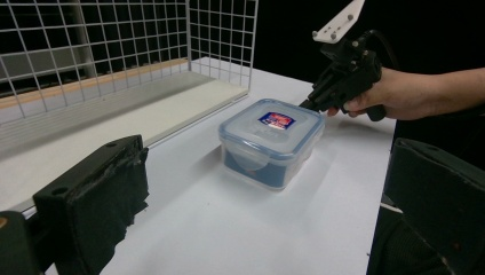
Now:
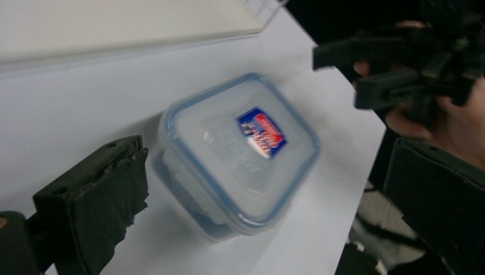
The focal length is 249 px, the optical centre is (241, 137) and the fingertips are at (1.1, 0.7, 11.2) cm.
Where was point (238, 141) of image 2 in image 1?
[262, 127]
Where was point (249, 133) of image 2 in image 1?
[268, 122]
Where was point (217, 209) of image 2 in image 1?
[261, 154]
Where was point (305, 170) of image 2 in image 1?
[315, 128]
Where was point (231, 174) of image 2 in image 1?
[264, 139]
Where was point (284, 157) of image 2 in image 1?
[295, 126]
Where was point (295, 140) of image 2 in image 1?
[301, 118]
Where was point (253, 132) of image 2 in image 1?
[270, 121]
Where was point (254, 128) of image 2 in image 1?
[271, 120]
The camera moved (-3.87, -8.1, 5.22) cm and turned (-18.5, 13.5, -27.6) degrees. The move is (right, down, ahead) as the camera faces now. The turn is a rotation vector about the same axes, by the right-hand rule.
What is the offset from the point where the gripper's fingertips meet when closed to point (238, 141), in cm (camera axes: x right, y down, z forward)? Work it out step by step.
Same point in image 1: (262, 127)
Lens distortion: small
Corrected for the turn = (262, 127) rotated by (18.5, -13.5, 27.6) degrees = (227, 43)
Parallax in y = 43 − 141 = -98 px
Pixels from centre = 43 − 137 = -94 px
Depth = (focal length × move down − pixels from centre × move ahead) ÷ parallax = (249 × (-8.1) − (-94) × 5.22) ÷ (-98) = (-2016.9 − (-490.68)) ÷ (-98) = -1526.22 ÷ (-98) = 15.6 cm
Right of the camera = (x − centre x) × depth ÷ focal length = (238 − 241) × 15.6 ÷ 249 = -0.2 cm
Down from the camera = (y − centre y) × depth ÷ focal length = (141 − 137) × 15.6 ÷ 249 = 0.3 cm
From the fingertips = (right, down, depth) − fingertips = (-0.2, 0.3, 15.6) − (1.1, 0.7, 11.2) = (-1.3, -0.4, 4.4) cm
Between the fingers? no
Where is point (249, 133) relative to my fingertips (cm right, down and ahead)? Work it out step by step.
Same point in image 1: (268, 122)
Lens distortion: small
Corrected for the turn = (268, 122) rotated by (18.5, -13.5, 27.6) degrees = (235, 41)
Parallax in y = 41 − 133 = -92 px
Pixels from centre = 41 − 137 = -96 px
Depth = (focal length × move down − pixels from centre × move ahead) ÷ parallax = (249 × (-8.1) − (-96) × 5.22) ÷ (-92) = (-2016.9 − (-501.12)) ÷ (-92) = -1515.78 ÷ (-92) = 16.5 cm
Right of the camera = (x − centre x) × depth ÷ focal length = (249 − 241) × 16.5 ÷ 249 = 0.5 cm
Down from the camera = (y − centre y) × depth ÷ focal length = (133 − 137) × 16.5 ÷ 249 = -0.3 cm
From the fingertips = (right, down, depth) − fingertips = (0.5, -0.3, 16.5) − (1.1, 0.7, 11.2) = (-0.6, -1.0, 5.3) cm
Between the fingers? no
